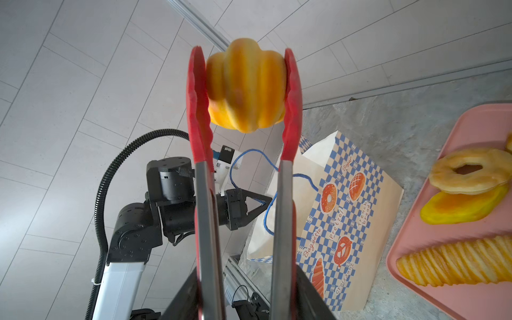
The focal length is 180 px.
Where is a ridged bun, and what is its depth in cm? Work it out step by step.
Location: (246, 88)
Edges: (207, 85), (286, 85)
Size in the image = 286 - 207 = 79 px
True size ≈ 5.4 cm
Distance = focal length * true size / size in the image = 180 * 5.4 / 79 = 12.3 cm
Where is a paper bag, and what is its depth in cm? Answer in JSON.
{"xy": [340, 221], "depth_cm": 33.0}
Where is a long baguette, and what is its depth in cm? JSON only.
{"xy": [457, 263], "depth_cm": 30.5}
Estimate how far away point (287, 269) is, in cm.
8.1
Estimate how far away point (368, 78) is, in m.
0.56
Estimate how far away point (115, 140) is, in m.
0.57
